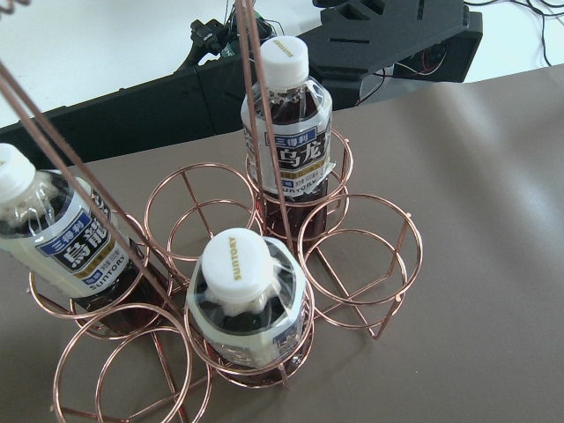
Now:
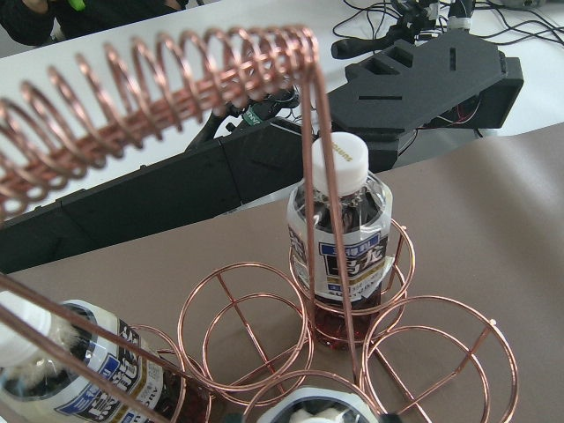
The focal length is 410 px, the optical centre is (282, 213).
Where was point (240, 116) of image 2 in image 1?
[218, 54]
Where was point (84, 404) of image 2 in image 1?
[60, 246]
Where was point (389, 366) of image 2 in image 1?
[332, 270]
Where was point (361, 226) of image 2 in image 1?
[300, 119]
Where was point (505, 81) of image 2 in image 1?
[466, 33]
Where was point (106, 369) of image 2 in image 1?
[79, 221]
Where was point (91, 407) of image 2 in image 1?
[66, 252]
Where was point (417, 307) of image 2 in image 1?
[361, 223]
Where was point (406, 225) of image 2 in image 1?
[361, 155]
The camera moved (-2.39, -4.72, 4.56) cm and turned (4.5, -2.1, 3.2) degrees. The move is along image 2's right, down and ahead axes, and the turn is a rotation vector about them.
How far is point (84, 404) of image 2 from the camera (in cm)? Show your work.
In image 1: (60, 246)
Lens distortion: small
With the camera's turn undone = (60, 246) rotated by (-4.5, 2.1, -3.2) degrees = (80, 290)
Disparity in y = 290 − 404 = -114 px
Pixels from centre = 290 − 213 = 77 px
Depth = (focal length × move down − pixels from centre × move ahead) / disparity = (410 × (-4.72) − 77 × 4.56) / (-114) = (-1935.2 − 351.12) / (-114) = -2286.32 / (-114) = 20.1 cm
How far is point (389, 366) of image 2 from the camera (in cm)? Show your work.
In image 1: (332, 270)
Lens distortion: small
With the camera's turn undone = (332, 270) rotated by (-4.5, 2.1, -3.2) degrees = (352, 300)
Disparity in y = 300 − 366 = -66 px
Pixels from centre = 300 − 213 = 87 px
Depth = (focal length × move down − pixels from centre × move ahead) / disparity = (410 × (-4.72) − 87 × 4.56) / (-66) = (-1935.2 − 396.72) / (-66) = -2331.92 / (-66) = 35.3 cm
